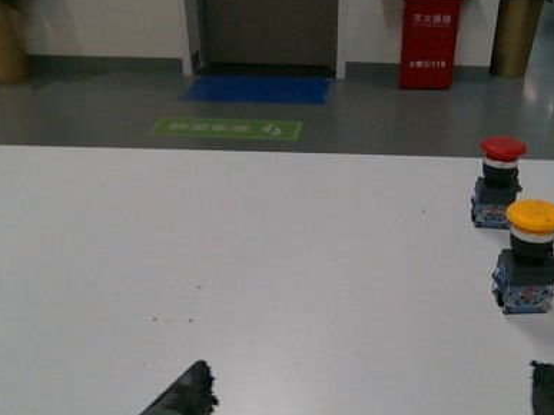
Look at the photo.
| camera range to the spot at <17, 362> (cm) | 36.2 |
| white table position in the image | <287, 275> |
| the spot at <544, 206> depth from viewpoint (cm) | 36.9 |
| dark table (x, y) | not in this picture |
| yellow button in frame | 1 |
